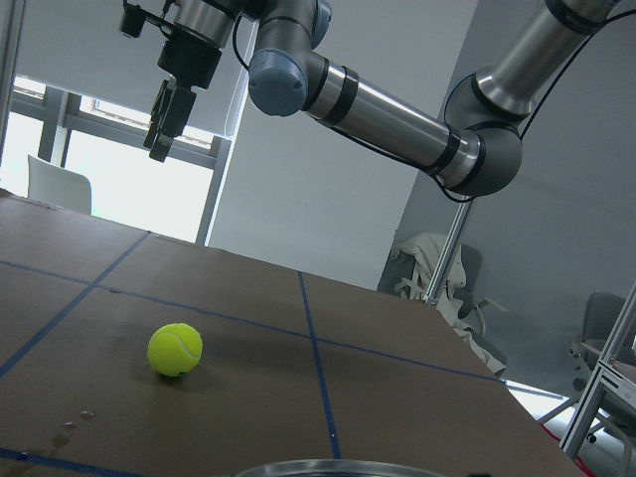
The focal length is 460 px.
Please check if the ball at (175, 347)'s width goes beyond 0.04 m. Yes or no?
Yes

